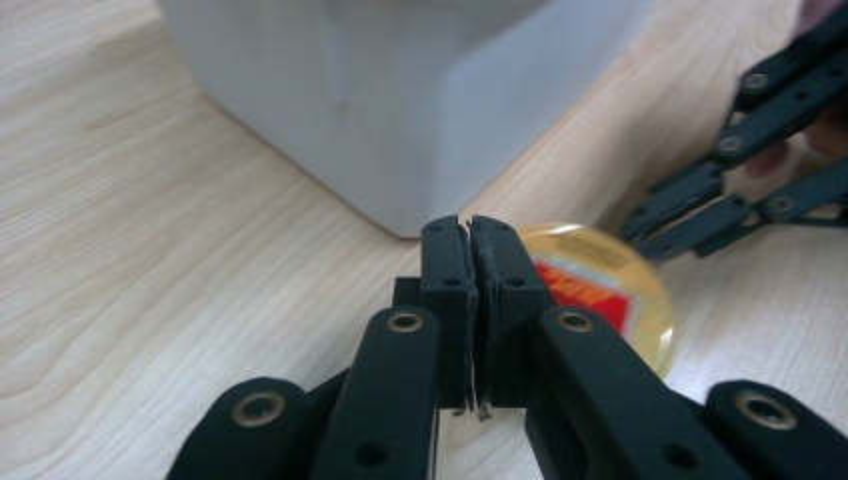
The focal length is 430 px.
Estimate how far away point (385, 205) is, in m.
0.167
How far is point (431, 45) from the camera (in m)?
0.102
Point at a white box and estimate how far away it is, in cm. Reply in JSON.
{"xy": [401, 99], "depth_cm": 11.5}
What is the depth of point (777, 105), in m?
0.159
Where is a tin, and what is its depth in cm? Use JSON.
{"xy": [601, 291], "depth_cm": 13.8}
